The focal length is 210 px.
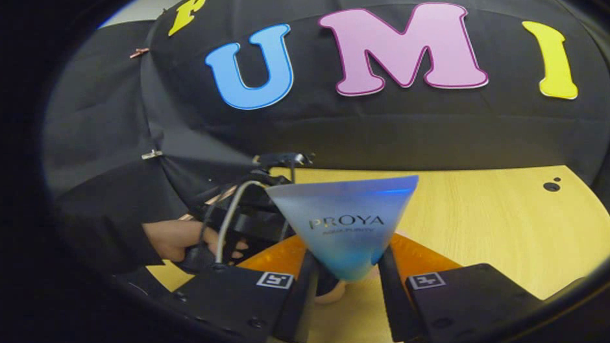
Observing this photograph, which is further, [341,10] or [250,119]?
[250,119]

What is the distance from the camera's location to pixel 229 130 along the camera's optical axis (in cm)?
70.4

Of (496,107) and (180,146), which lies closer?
(496,107)

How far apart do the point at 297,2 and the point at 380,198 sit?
612 millimetres

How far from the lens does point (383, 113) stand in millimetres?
476

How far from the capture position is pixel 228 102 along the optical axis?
2.092 feet

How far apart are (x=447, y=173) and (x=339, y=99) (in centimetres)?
39.6

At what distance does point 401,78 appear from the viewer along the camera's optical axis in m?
0.40

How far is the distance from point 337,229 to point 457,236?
362 mm

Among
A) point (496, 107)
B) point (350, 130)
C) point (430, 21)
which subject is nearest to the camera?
point (430, 21)

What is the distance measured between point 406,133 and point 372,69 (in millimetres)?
208

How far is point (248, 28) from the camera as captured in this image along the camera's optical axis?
0.48m

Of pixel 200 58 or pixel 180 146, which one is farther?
pixel 180 146

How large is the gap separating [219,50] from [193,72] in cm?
17.4

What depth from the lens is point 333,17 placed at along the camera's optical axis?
0.38 m

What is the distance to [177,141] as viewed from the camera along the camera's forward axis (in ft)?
2.33

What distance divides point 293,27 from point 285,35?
0.113ft

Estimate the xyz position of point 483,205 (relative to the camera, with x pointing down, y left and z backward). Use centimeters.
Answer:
(10.1, -39.3, -33.6)

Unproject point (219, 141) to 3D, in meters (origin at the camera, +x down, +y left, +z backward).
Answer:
(-0.125, 0.337, -0.753)

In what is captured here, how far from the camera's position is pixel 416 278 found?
65 mm

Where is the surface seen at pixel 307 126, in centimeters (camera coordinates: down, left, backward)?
(-15.1, -0.6, -60.7)

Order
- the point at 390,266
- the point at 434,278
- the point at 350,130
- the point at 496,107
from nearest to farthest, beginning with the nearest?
the point at 434,278, the point at 390,266, the point at 496,107, the point at 350,130

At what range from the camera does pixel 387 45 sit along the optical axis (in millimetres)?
365
